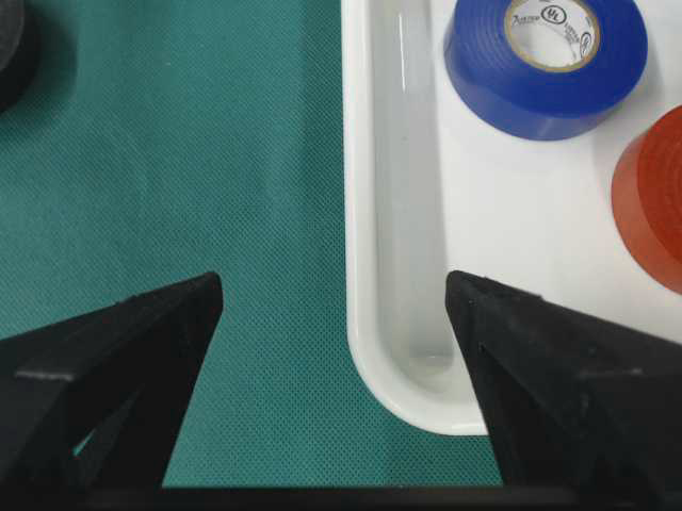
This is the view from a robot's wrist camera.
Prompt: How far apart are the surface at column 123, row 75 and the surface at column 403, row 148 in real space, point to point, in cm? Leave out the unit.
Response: 11.0

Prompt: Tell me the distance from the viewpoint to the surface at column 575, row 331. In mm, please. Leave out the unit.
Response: 105

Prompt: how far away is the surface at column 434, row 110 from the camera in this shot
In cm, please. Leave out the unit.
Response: 26.7

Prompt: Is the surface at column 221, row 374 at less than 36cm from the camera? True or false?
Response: true

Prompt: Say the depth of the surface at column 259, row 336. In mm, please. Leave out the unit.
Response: 239

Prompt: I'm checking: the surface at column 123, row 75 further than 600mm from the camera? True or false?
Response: false

